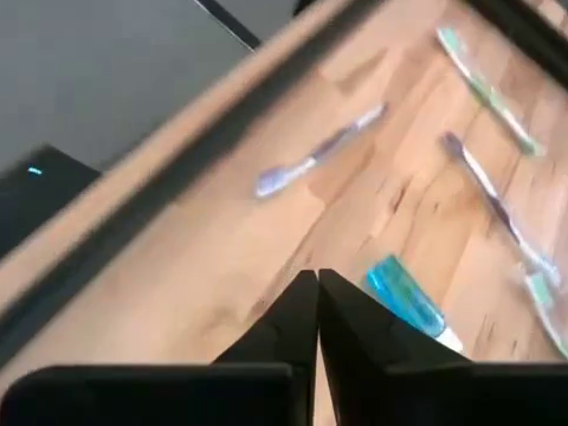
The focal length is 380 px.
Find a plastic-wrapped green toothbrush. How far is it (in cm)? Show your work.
Location: (450, 40)
Edge pixels: (439, 29), (536, 155)
Size in pixels = sqrt((536 - 439)**2 + (155 - 29)**2) = 159 px
Actual size ~ 19.5 cm
Depth = focal length * actual size / size in pixels = 380 * 19.5 / 159 = 46.6 cm
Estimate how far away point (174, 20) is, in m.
1.415
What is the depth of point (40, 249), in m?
0.232
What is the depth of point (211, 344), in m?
0.257
